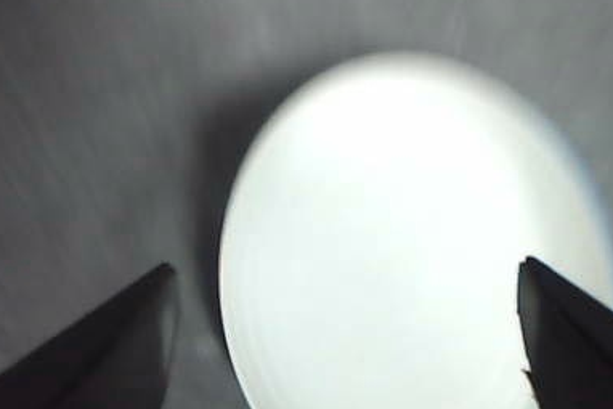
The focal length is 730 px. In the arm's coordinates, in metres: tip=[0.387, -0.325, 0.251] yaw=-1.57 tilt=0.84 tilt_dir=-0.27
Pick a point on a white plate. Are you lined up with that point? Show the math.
White plate: at (393, 194)
Going straight down, the gripper lands at: (208, 388)
Error right in the image ≈ 0.083 m
Error up in the image ≈ 0.091 m
Image right, in the arm's axes = (cos(yaw), sin(yaw)) = (cos(-1.57), sin(-1.57)) = (0.001, -1.000)
Image up, in the arm's axes = (-sin(yaw), cos(yaw)) = (1.000, 0.001)
Move = error right × image right + error up × image up = 0.083 × (0.001, -1.000) + 0.091 × (1.000, 0.001) = (0.091, -0.083) m
Goal = tip + move = (0.387, -0.325) + (0.091, -0.083) = (0.478, -0.408) m
Length of the move = √(0.091² + (-0.083)²) = 0.123 m
Lined up (within 0.02 m)? 0.123 ≥ 0.02, so no
